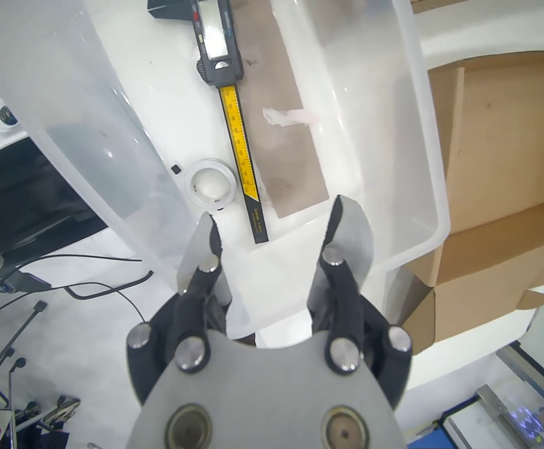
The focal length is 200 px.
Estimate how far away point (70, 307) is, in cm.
105.1
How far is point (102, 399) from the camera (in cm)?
138.0
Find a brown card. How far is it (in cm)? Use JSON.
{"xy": [284, 154], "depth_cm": 20.3}
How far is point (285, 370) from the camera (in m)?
0.055
